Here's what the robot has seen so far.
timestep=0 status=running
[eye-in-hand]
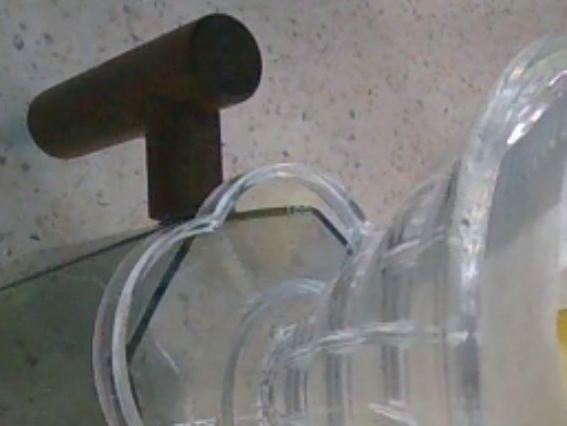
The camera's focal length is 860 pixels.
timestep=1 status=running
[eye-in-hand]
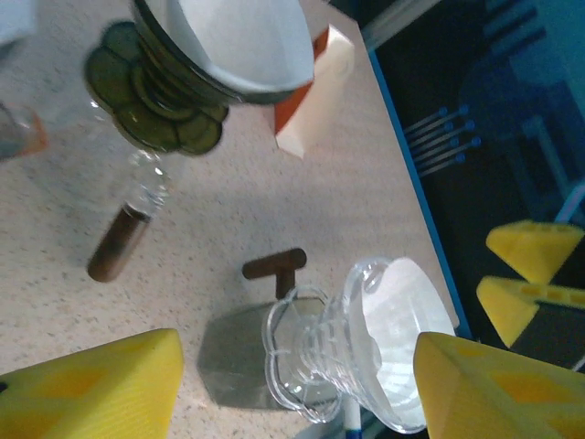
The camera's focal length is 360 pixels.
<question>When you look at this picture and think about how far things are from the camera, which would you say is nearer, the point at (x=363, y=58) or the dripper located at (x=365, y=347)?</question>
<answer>The dripper located at (x=365, y=347)</answer>
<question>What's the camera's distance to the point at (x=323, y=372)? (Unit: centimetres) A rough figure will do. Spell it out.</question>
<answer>Twenty-three centimetres</answer>
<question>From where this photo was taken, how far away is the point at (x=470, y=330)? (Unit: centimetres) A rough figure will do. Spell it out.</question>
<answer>Seventy-three centimetres</answer>
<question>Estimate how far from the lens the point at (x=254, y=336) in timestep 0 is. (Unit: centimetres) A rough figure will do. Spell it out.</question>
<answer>Sixteen centimetres</answer>
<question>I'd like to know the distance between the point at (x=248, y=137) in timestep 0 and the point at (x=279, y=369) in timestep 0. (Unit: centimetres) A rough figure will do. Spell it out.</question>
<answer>Seventeen centimetres</answer>
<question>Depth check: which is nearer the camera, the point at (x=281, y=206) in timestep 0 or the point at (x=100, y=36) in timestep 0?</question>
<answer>The point at (x=281, y=206) in timestep 0</answer>
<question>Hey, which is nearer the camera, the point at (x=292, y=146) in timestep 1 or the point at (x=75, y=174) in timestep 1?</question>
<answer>The point at (x=75, y=174) in timestep 1</answer>
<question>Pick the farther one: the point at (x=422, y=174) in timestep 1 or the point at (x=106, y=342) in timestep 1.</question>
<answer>The point at (x=422, y=174) in timestep 1</answer>
